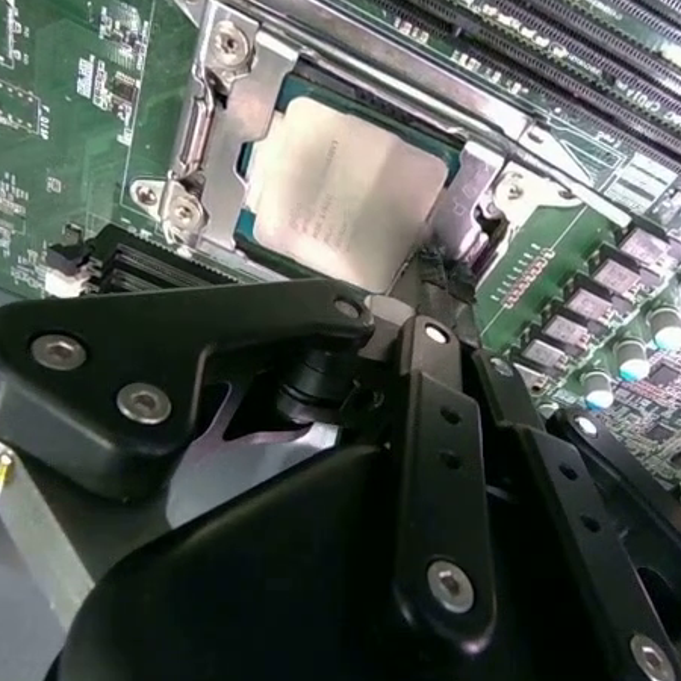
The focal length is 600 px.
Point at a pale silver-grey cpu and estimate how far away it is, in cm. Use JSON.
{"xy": [347, 186], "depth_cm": 14.1}
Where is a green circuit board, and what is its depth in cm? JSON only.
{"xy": [37, 111], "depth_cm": 15.0}
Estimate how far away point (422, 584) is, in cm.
6.2
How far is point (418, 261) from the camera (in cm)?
15.3
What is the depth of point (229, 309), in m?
0.095
